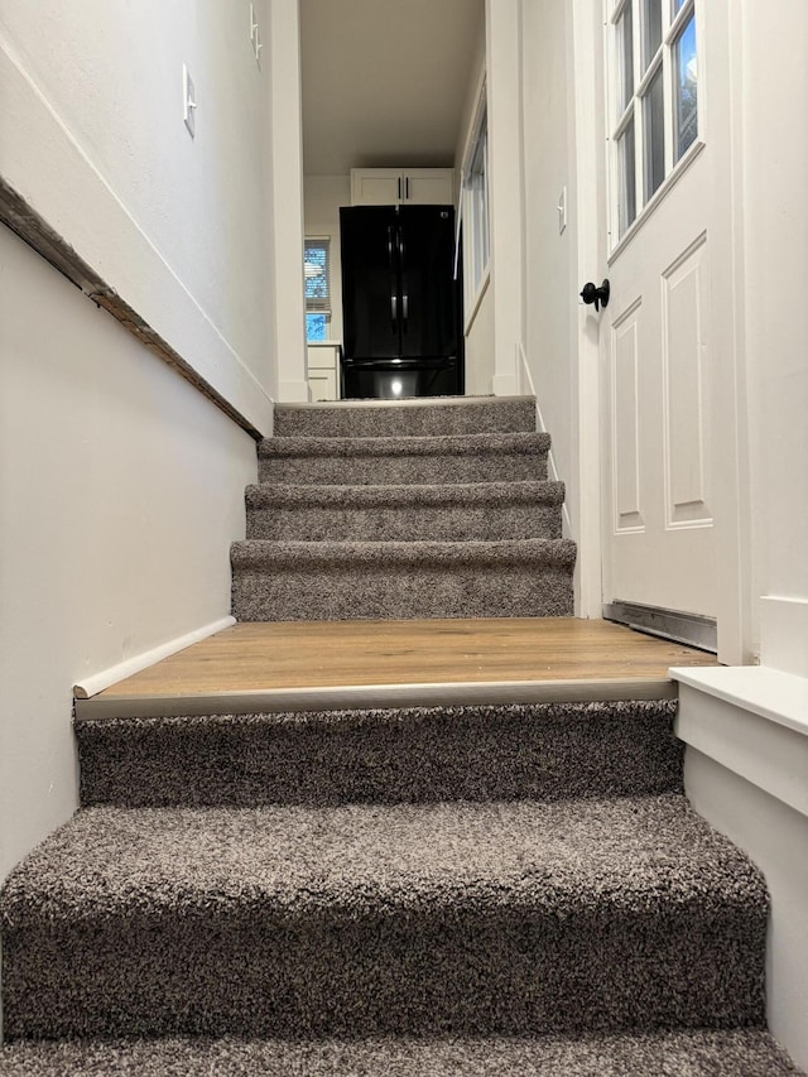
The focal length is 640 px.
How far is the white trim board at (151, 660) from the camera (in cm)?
98.5
